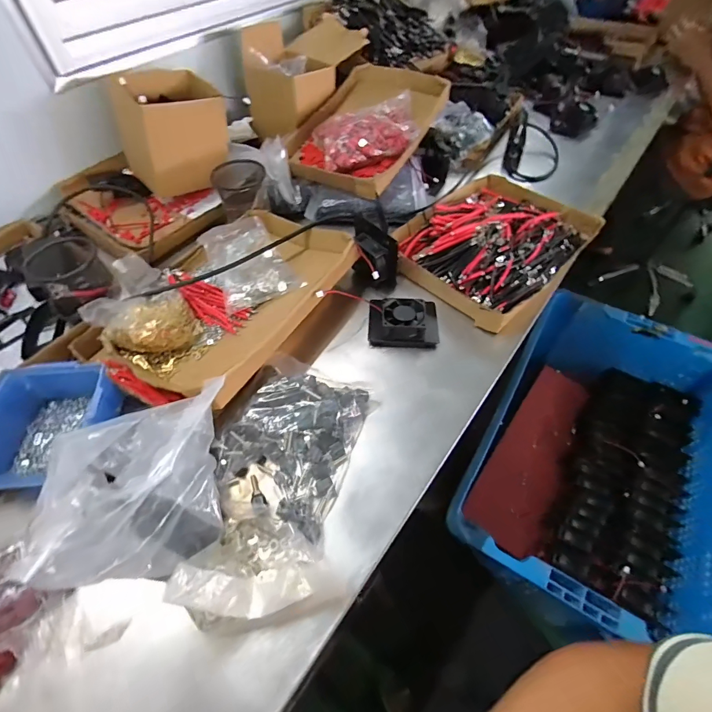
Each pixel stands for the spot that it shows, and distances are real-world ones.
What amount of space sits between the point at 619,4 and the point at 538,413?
1.937 m

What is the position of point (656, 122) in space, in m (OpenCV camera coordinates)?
(0.760, -0.591, 0.980)

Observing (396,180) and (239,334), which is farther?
(396,180)

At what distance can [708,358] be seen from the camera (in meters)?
0.727

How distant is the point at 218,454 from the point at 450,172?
0.747 m

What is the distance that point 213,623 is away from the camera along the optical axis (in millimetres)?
358

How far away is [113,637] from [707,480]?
0.899m

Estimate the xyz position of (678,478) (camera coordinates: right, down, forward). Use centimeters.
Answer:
(61.0, 23.1, 73.2)

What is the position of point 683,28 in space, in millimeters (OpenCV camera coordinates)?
(1102, -1104, 1304)

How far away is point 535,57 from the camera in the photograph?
109.2 centimetres

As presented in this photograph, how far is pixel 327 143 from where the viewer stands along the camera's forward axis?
0.716 meters

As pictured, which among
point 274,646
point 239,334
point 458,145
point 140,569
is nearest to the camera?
point 140,569

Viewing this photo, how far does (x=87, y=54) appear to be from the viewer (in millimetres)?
659

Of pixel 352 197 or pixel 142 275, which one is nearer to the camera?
pixel 142 275

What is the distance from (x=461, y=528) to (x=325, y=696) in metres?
0.685

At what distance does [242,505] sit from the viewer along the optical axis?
0.407 metres

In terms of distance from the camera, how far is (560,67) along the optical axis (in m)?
1.120

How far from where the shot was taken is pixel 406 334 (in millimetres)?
528

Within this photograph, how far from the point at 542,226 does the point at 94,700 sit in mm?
805

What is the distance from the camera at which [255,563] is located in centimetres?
38.0

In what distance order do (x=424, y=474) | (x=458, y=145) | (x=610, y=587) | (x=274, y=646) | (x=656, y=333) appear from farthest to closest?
(x=458, y=145) → (x=656, y=333) → (x=610, y=587) → (x=424, y=474) → (x=274, y=646)

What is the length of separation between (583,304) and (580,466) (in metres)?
0.332

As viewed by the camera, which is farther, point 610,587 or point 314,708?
point 314,708
